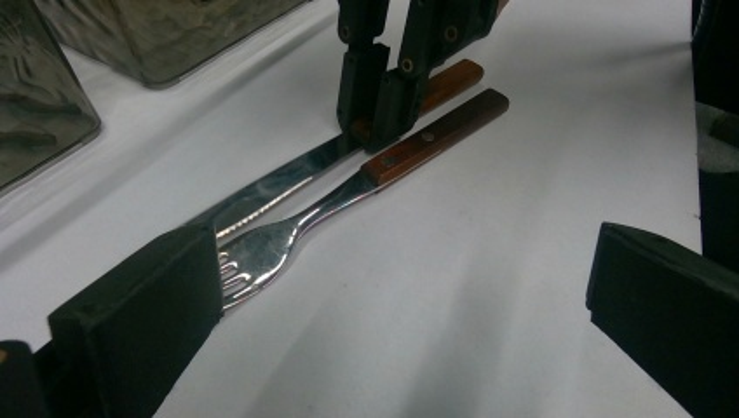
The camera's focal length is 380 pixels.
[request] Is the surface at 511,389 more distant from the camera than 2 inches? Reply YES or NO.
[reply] YES
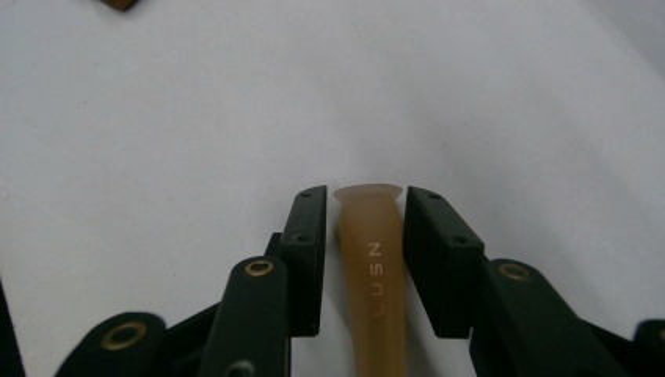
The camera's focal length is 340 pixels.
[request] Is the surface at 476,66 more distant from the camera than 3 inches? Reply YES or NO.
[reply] YES
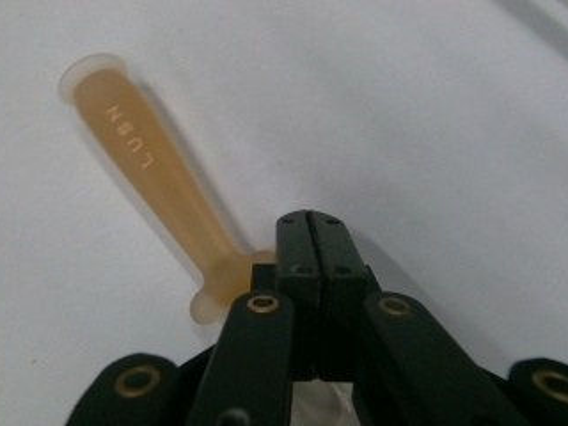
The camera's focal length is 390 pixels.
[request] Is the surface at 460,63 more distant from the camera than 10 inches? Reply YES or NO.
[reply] NO
